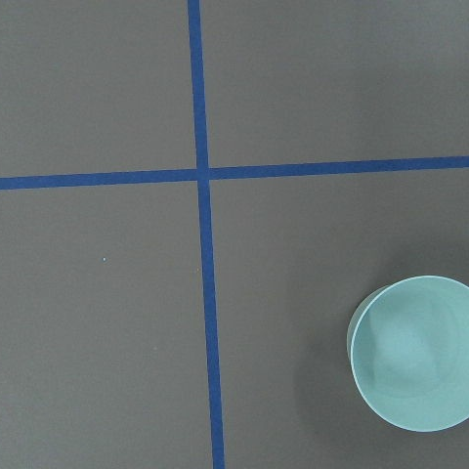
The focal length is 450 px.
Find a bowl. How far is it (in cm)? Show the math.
Pixel: (425, 351)
Edge pixels: (405, 278), (448, 428)
Size in the image = sqrt((448 - 405)^2 + (428 - 278)^2) = 156 px
Actual size ≈ 12.2 cm
Depth = focal length * actual size / size in the image = 450 * 12.2 / 156 = 35.2 cm
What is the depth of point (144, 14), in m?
0.379
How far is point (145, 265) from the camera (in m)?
0.382
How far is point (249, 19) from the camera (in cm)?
38.2
